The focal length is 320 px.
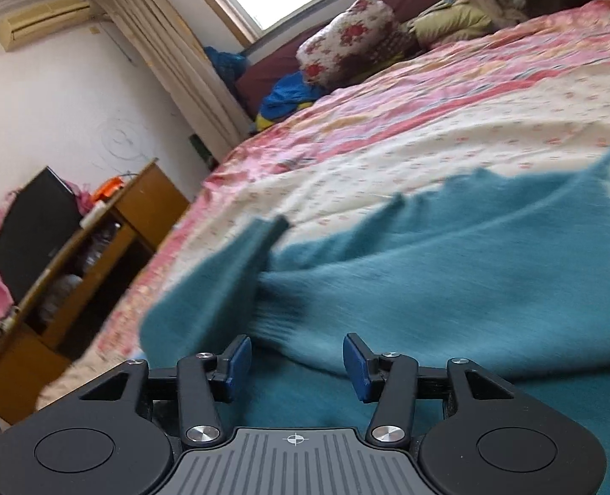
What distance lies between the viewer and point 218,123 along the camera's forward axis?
2129 millimetres

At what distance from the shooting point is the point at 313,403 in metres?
0.201

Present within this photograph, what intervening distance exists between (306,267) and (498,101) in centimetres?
39.8

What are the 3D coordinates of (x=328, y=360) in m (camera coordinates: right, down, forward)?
(0.017, 0.080, 0.213)

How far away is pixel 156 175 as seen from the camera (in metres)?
1.413

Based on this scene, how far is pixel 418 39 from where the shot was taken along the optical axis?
4.033 feet

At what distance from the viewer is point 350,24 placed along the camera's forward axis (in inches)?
50.00

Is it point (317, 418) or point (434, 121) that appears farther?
point (434, 121)

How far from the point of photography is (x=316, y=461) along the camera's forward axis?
0.048 m

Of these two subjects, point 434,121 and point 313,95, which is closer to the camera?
point 434,121

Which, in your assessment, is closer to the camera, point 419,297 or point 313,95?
point 419,297

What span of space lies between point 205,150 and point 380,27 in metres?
1.631

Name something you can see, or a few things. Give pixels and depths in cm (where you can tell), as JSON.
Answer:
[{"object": "lifted sleeve", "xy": [220, 281]}, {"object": "fuzzy teal sweater", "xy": [465, 278], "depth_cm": 19.5}, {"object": "wooden cabinet", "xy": [84, 278], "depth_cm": 99.9}, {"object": "folded sleeve", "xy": [296, 324], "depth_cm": 25.8}]

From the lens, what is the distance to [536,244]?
0.565ft

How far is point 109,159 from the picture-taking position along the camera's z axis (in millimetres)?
1713

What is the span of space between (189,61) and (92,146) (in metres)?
0.936

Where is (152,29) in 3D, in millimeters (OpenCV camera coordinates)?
(-1133, -1677, 1767)

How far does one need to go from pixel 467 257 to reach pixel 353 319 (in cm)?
9.7
